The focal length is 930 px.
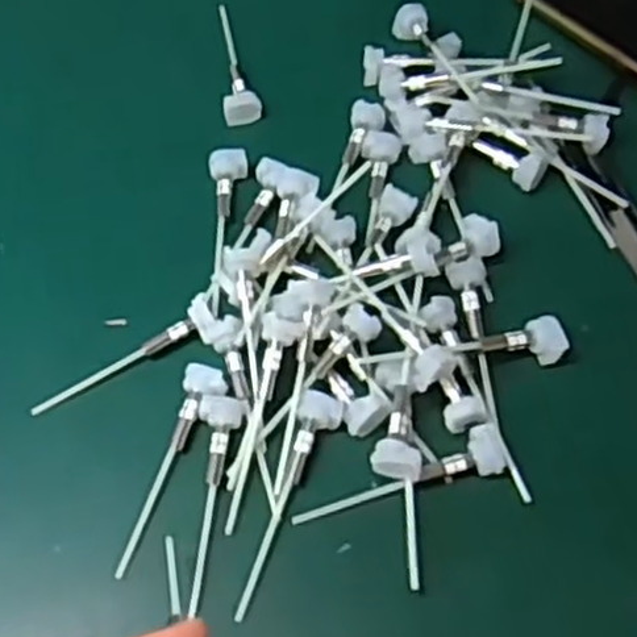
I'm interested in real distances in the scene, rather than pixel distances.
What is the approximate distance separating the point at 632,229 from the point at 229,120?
7.88 inches

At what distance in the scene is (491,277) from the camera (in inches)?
17.06

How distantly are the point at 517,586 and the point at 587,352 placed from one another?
4.11 inches

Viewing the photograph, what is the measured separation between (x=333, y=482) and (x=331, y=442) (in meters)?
0.016

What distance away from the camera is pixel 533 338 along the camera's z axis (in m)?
0.406

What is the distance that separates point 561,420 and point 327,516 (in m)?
0.105

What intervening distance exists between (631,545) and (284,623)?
0.135m

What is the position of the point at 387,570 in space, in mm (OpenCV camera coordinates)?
(25, 94, 368)

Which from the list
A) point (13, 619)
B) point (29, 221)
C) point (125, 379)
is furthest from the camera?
point (29, 221)

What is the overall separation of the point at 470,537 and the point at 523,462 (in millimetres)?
39

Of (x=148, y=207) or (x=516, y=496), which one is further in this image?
(x=148, y=207)

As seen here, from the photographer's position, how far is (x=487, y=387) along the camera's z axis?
402mm

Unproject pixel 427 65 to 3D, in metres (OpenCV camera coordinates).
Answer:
(0.056, -0.132, 0.481)

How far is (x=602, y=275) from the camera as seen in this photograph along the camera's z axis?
0.435m

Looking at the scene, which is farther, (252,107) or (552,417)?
(252,107)

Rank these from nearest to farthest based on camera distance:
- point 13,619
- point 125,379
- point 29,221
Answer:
point 13,619 → point 125,379 → point 29,221

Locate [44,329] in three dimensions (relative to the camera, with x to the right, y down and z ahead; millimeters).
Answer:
(-125, 5, 414)

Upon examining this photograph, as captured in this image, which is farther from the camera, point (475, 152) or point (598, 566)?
point (475, 152)

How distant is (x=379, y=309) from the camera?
396 mm

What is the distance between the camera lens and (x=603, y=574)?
14.66 inches

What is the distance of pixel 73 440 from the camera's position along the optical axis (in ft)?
1.283

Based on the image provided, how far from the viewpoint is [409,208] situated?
43.8cm

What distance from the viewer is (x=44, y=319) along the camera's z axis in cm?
41.6
